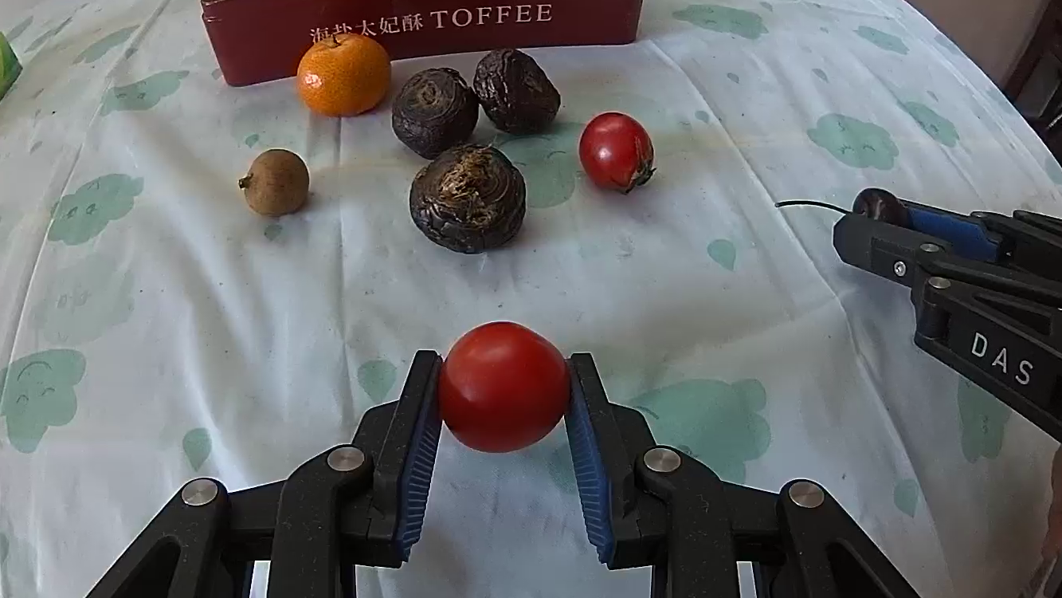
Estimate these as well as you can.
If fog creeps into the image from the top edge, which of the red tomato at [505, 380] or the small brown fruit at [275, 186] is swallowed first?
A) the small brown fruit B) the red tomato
A)
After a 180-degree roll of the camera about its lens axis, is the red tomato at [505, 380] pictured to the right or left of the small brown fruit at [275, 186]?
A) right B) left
B)
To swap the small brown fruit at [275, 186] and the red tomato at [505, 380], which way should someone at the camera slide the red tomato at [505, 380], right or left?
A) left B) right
A)
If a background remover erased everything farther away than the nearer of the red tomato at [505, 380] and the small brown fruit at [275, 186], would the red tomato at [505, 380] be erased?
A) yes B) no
B)
